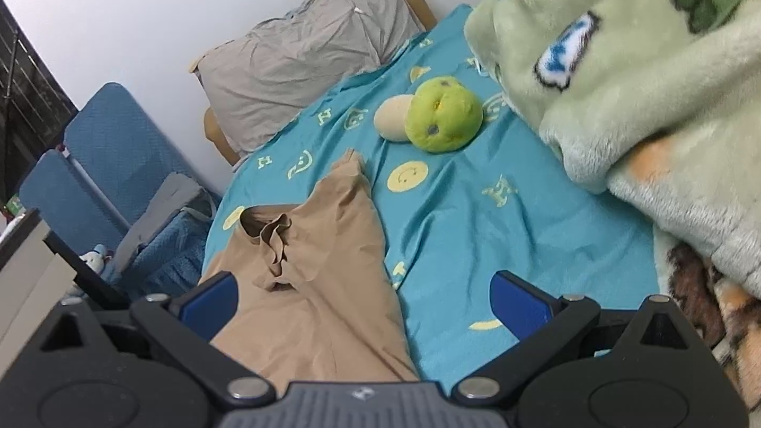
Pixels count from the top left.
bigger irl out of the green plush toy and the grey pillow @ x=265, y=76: the grey pillow
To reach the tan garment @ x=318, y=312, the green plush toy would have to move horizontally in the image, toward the left.
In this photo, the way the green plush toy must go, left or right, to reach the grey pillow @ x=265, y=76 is left.
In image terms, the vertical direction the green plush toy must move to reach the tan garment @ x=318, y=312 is down.
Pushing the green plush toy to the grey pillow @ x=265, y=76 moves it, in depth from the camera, farther
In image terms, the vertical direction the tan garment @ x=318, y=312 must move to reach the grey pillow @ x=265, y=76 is up.
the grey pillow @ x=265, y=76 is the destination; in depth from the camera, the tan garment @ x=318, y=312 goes farther
